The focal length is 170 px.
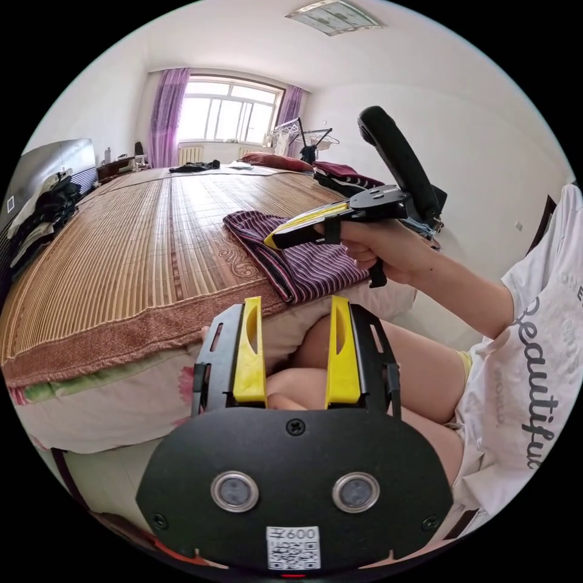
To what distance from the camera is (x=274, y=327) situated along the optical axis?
24.5 centimetres

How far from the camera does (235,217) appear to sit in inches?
14.81

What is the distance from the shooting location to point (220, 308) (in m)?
0.236

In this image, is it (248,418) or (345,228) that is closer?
(248,418)

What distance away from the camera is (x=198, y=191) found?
633 mm

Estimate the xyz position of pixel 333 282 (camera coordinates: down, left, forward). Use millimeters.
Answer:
(-26, -66, 288)

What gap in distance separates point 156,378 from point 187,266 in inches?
8.18

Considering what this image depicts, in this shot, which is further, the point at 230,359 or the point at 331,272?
the point at 331,272

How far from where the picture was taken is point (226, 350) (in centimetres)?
8.1

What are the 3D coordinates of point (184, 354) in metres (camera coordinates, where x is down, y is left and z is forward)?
(0.073, 0.143, 0.188)

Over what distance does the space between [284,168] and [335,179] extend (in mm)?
978

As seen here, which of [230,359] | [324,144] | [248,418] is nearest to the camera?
[248,418]

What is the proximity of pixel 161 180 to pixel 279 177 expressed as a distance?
2.782 ft

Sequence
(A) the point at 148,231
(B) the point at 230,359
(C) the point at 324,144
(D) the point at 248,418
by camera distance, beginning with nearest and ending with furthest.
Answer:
(D) the point at 248,418, (B) the point at 230,359, (A) the point at 148,231, (C) the point at 324,144

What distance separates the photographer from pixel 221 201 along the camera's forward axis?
57.3 centimetres

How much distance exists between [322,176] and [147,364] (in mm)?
1336

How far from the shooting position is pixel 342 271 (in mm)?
311

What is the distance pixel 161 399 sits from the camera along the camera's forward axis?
16.6cm

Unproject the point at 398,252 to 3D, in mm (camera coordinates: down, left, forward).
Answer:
(-47, -107, 157)

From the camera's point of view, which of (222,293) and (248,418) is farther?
(222,293)

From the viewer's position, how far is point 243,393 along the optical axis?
6.4 cm

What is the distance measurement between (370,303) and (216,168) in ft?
5.626

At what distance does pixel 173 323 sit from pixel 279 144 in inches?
180.64
